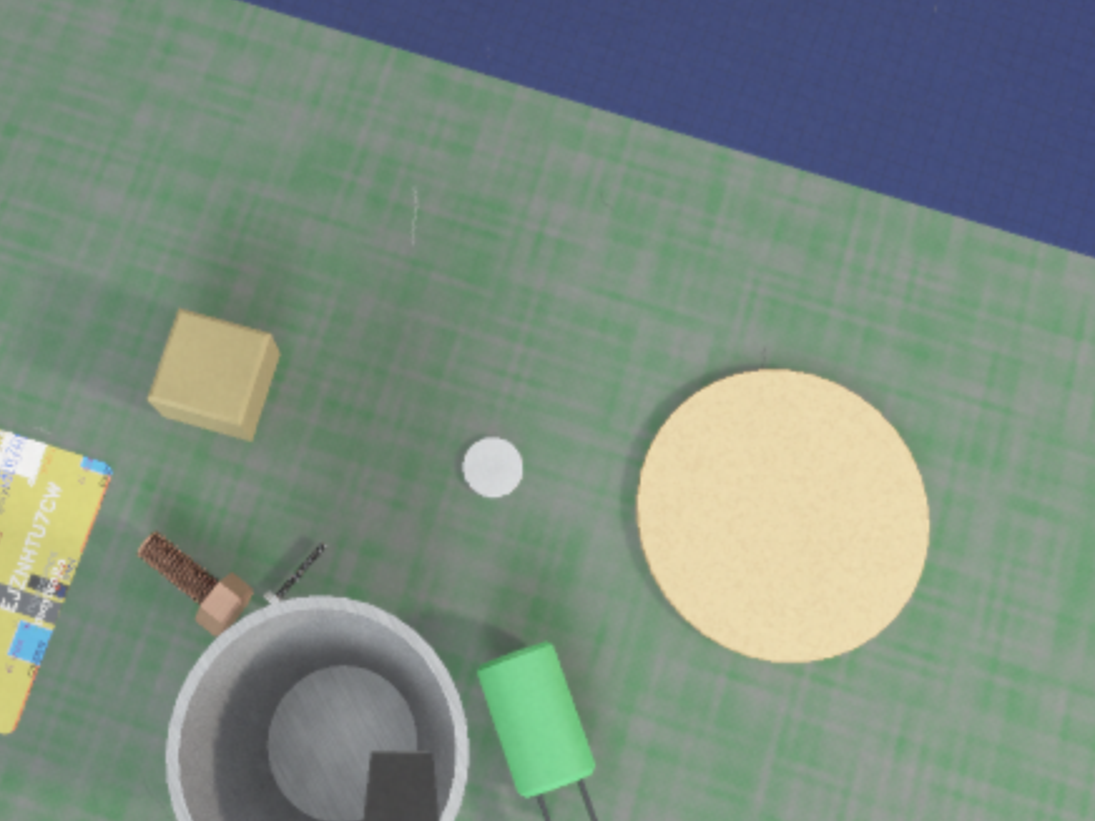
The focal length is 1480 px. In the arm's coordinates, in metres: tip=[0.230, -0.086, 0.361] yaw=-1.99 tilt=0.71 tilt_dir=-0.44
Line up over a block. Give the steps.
Block: pixel (214, 375)
Spot straight below the gripper: (367, 731)
Offset right in the picture ~ -0.049 m
Offset up in the picture ~ 0.103 m
Picture right, in the arm's axes = (cos(yaw), sin(yaw)) = (cos(-1.99), sin(-1.99)) = (-0.407, -0.913)
Picture up, in the arm's axes = (-sin(yaw), cos(yaw)) = (0.913, -0.407)
Move = offset right * picture right + offset up * picture up = -0.049 * (-0.407, -0.913) + 0.103 * (0.913, -0.407) = (0.114, 0.003) m
Target = tip + move = (0.230, -0.086) + (0.114, 0.003) = (0.344, -0.083) m
Length of the move = sqrt(0.114**2 + 0.003**2) = 0.114 m
Lined up before the move (within 0.02 m)? 0.114 >= 0.02, so no
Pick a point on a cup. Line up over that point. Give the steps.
Cup: pixel (307, 726)
Spot straight below the gripper: (367, 731)
Offset right in the picture ~ -0.018 m
Offset up in the picture ~ 0.001 m
Picture right, in the arm's axes = (cos(yaw), sin(yaw)) = (cos(-1.99), sin(-1.99)) = (-0.407, -0.913)
Picture up, in the arm's axes = (-sin(yaw), cos(yaw)) = (0.913, -0.407)
Move = offset right * picture right + offset up * picture up = -0.018 * (-0.407, -0.913) + 0.001 * (0.913, -0.407) = (0.008, 0.016) m
Target = tip + move = (0.230, -0.086) + (0.008, 0.016) = (0.238, -0.070) m
Length of the move = sqrt(0.008**2 + 0.016**2) = 0.018 m
Lined up before the move (within 0.02 m)? 0.018 < 0.02, so yes
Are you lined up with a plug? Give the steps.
Plug: pixel (538, 726)
Spot straight below the gripper: (367, 731)
Offset right in the picture ~ 0.050 m
Offset up in the picture ~ 0.003 m
Picture right, in the arm's axes = (cos(yaw), sin(yaw)) = (cos(-1.99), sin(-1.99)) = (-0.407, -0.913)
Picture up, in the arm's axes = (-sin(yaw), cos(yaw)) = (0.913, -0.407)
Move = offset right * picture right + offset up * picture up = 0.050 * (-0.407, -0.913) + 0.003 * (0.913, -0.407) = (-0.018, -0.047) m
Target = tip + move = (0.230, -0.086) + (-0.018, -0.047) = (0.212, -0.133) m
Length of the move = sqrt((-0.018)**2 + (-0.047)**2) = 0.050 m
Lined up (within 0.02 m)? 0.050 >= 0.02, so no
